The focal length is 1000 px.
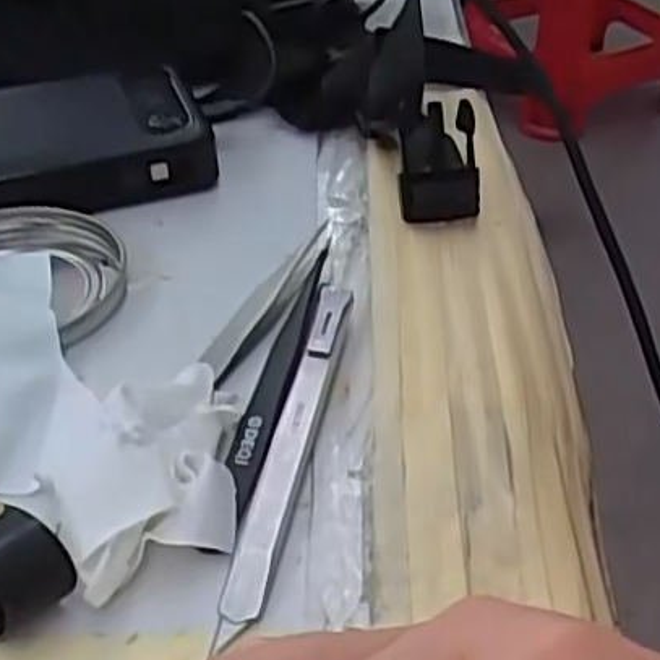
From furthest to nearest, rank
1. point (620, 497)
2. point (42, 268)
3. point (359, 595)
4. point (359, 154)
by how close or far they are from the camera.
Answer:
point (620, 497), point (359, 154), point (42, 268), point (359, 595)

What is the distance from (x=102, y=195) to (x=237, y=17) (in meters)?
0.122

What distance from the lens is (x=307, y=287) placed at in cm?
34.4

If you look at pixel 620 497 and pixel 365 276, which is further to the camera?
pixel 620 497

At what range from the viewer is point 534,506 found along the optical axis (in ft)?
0.905

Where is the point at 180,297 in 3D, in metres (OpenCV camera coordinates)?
(-0.053, -0.011, 0.361)

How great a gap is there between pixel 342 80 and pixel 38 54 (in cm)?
15.8

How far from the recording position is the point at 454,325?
330 mm

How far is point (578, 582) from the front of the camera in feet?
0.846

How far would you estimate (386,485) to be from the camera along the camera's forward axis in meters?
0.283

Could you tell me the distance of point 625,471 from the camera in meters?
1.282

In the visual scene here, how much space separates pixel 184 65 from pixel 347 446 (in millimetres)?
260

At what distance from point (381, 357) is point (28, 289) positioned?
11.9 centimetres

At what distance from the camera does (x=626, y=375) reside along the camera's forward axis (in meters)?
1.223

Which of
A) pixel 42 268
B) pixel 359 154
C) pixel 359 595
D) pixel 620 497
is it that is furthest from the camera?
pixel 620 497

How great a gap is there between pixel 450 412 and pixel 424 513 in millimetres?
38

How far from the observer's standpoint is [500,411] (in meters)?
0.297

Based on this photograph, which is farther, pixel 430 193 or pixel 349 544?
pixel 430 193

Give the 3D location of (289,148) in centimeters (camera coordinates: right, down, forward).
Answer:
(-1.8, -8.0, 45.0)

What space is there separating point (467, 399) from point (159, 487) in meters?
0.096

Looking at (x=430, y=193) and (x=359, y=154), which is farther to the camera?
(x=359, y=154)

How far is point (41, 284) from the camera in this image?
0.345 m

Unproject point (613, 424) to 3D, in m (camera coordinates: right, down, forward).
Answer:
(0.361, 0.119, 1.253)
